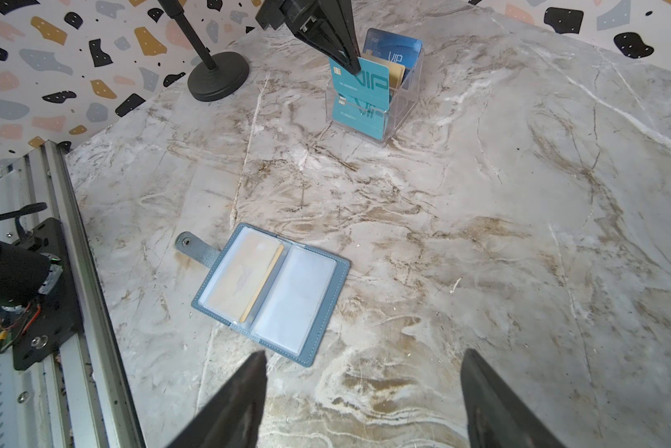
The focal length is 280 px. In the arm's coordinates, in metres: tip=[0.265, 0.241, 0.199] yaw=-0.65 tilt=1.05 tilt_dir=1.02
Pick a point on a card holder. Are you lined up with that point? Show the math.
Card holder: pixel (269, 292)
Going straight down, the gripper lands at: (395, 384)
Gap right in the image ≈ -0.128 m
Gap up in the image ≈ 0.080 m
Image right, in the arm's axes = (cos(yaw), sin(yaw)) = (cos(-0.65), sin(-0.65)) = (0.796, -0.605)
Image up, in the arm's axes = (-sin(yaw), cos(yaw)) = (0.605, 0.796)
Move = gap right × image right + gap up × image up = -0.128 × (0.796, -0.605) + 0.080 × (0.605, 0.796) = (-0.053, 0.141) m
New position = tip + move = (0.265, 0.241) + (-0.053, 0.141) = (0.212, 0.382) m
Distance to move = √((-0.053)² + 0.141²) = 0.151 m
Lined up (within 0.02 m)? 0.151 ≥ 0.02, so no
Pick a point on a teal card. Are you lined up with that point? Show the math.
Teal card: pixel (372, 82)
Going straight down, the gripper lands at: (395, 384)
Gap right in the image ≈ -0.001 m
Gap up in the image ≈ 0.291 m
Image right, in the arm's axes = (cos(yaw), sin(yaw)) = (cos(-0.65), sin(-0.65)) = (0.796, -0.605)
Image up, in the arm's axes = (-sin(yaw), cos(yaw)) = (0.605, 0.796)
Move = gap right × image right + gap up × image up = -0.001 × (0.796, -0.605) + 0.291 × (0.605, 0.796) = (0.175, 0.232) m
New position = tip + move = (0.265, 0.241) + (0.175, 0.232) = (0.440, 0.473) m
Distance to move = √(0.175² + 0.232²) = 0.291 m
Lined up (within 0.02 m)? 0.291 ≥ 0.02, so no
